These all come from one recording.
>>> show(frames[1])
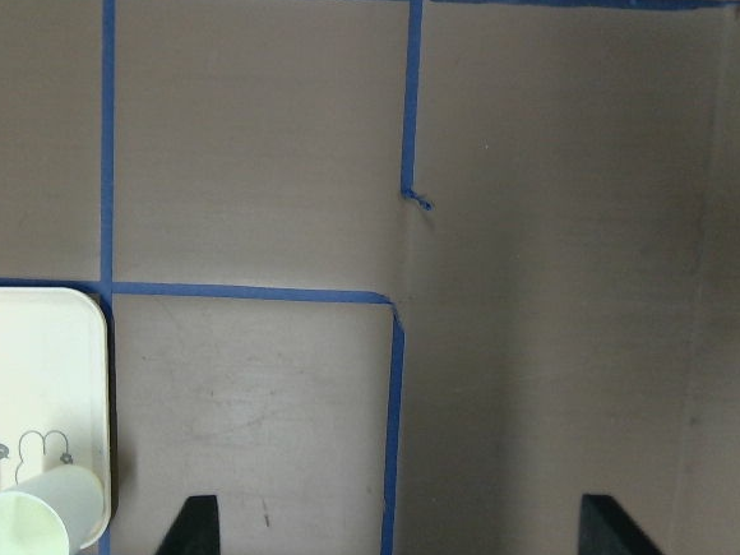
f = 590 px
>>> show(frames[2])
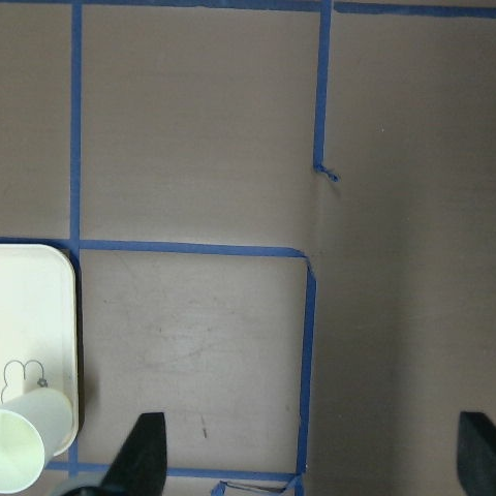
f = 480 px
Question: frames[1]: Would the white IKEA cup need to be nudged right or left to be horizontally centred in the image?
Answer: right

